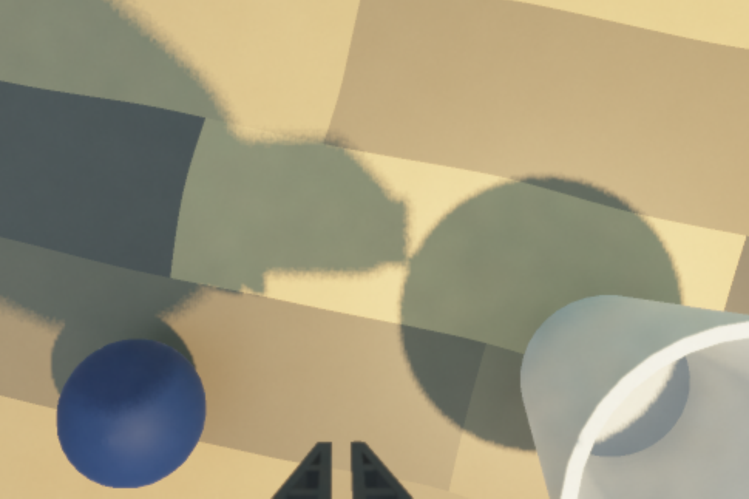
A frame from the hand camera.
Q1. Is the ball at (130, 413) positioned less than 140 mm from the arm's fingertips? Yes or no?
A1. yes

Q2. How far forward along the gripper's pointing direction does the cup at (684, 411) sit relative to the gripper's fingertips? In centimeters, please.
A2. 6.9

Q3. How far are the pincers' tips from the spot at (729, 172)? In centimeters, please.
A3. 15.2

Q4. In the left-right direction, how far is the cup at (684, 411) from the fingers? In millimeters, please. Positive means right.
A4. 107

